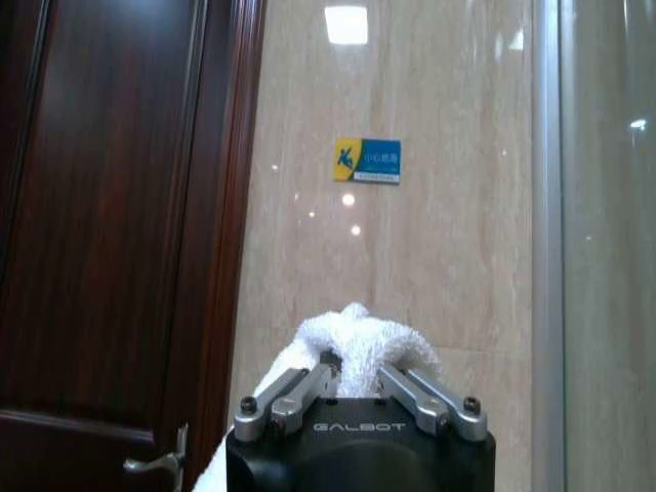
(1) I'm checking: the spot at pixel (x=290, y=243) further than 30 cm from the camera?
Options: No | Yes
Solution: Yes
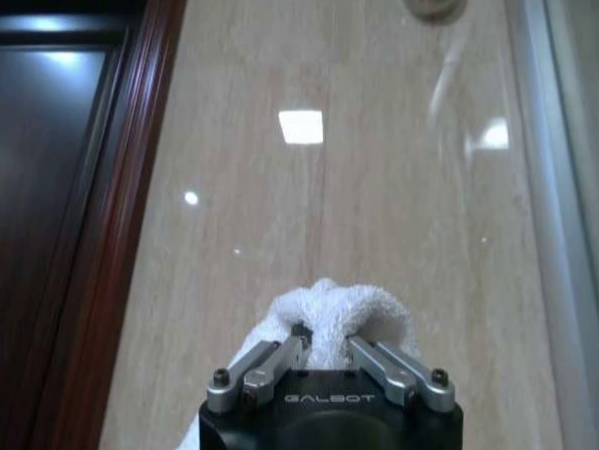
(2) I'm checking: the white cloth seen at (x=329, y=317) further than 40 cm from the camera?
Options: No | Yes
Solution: No
